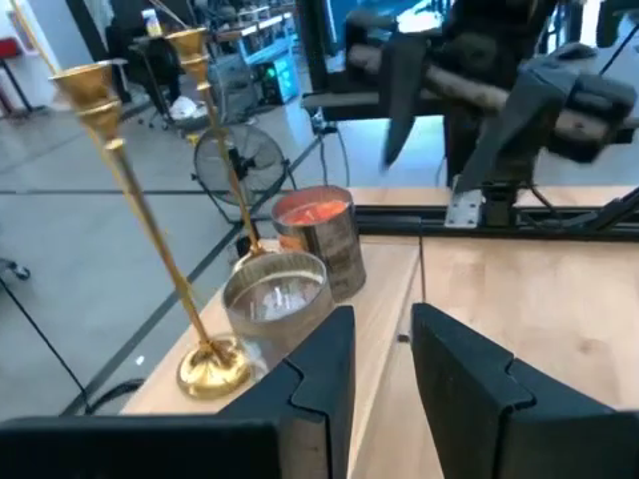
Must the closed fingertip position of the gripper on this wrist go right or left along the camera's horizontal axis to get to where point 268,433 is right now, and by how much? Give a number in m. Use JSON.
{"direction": "left", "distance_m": 0.019}

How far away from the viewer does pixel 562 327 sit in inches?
20.14

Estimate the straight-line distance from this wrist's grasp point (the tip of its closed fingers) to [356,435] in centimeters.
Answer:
21.1

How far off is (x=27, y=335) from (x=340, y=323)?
8.343 feet

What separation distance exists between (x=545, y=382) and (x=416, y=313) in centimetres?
4.0

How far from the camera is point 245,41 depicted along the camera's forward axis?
5146mm

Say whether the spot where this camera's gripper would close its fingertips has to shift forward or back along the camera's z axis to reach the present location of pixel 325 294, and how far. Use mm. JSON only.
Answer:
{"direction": "forward", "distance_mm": 183}

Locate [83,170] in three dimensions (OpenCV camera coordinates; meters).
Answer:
(-2.127, -0.617, 3.975)

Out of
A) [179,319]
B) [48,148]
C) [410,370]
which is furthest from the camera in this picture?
[48,148]

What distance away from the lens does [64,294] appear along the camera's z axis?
7.884ft

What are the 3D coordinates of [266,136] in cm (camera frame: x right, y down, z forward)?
(-31.8, -63.1, 266.8)

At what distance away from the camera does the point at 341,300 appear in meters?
0.406

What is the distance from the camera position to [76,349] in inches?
78.26

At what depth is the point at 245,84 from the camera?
481.4 centimetres

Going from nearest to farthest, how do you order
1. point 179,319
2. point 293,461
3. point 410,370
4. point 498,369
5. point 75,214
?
point 293,461 < point 498,369 < point 410,370 < point 179,319 < point 75,214

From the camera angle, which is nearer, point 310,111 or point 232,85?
point 310,111

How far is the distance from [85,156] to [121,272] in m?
2.422

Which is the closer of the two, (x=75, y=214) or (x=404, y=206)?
(x=404, y=206)

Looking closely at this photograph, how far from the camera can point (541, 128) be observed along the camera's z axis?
255mm

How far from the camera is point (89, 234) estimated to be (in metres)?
2.985

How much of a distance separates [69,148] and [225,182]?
2871 mm

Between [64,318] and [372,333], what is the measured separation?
2292mm

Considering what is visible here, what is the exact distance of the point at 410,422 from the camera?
0.449 meters

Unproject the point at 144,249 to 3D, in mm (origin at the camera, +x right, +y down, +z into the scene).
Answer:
(-1059, 62, 2663)

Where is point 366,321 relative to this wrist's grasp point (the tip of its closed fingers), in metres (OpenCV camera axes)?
(0.027, 0.052, 0.270)

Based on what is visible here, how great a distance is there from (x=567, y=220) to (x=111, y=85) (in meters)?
0.653

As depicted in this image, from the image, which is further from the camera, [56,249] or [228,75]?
[228,75]
